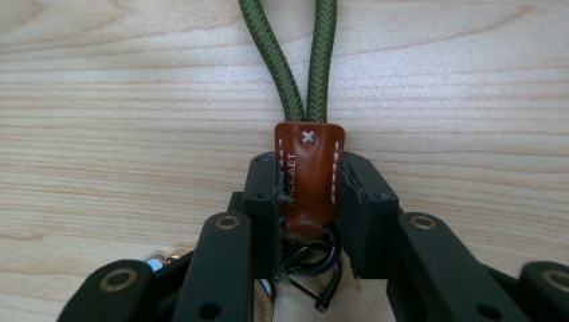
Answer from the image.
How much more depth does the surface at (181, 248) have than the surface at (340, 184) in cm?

3.4 centimetres farther.

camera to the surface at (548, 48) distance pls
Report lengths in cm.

10.1 centimetres.

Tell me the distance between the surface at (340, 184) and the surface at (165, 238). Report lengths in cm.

I'd say 7.7 centimetres.

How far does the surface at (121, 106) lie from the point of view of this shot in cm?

Approximately 11.6 centimetres.

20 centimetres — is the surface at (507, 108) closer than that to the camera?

Yes

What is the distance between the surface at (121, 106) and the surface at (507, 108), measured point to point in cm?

They're about 14.5 centimetres apart.

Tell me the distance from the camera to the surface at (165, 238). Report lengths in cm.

Estimated at 11.9 centimetres.

